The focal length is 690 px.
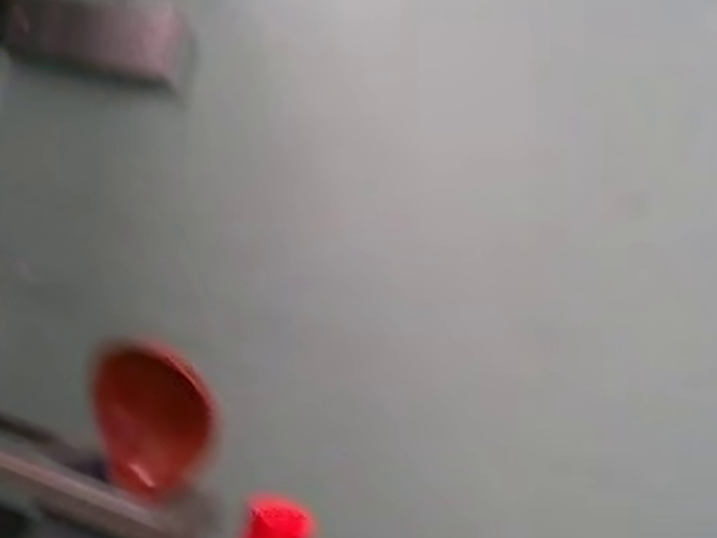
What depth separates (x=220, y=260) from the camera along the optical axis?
877mm

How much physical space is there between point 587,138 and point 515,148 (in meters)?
0.08

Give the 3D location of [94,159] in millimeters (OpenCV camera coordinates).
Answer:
(-357, -148, 917)

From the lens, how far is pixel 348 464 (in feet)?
2.73

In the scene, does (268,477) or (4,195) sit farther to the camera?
(4,195)

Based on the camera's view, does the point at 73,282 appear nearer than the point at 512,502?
No

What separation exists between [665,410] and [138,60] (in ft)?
2.48

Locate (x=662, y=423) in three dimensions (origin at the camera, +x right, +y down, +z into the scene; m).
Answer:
(0.335, 0.173, 0.771)

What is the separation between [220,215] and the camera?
0.88 meters

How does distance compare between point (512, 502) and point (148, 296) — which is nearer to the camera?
point (512, 502)

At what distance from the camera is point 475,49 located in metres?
0.84

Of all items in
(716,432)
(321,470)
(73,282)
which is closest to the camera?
(716,432)

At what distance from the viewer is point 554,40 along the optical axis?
32.29 inches

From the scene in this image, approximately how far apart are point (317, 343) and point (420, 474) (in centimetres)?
20.1

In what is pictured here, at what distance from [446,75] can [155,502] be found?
659 mm

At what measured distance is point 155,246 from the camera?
893 mm

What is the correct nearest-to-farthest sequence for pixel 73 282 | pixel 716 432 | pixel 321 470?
pixel 716 432, pixel 321 470, pixel 73 282

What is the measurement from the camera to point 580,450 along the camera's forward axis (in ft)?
2.58

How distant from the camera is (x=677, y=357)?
2.533 ft

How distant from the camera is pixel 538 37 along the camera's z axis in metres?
0.82

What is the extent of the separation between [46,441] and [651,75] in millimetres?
731

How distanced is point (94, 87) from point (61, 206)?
0.17 m

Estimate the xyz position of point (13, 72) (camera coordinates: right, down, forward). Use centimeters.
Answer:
(-48.4, -27.6, 94.7)
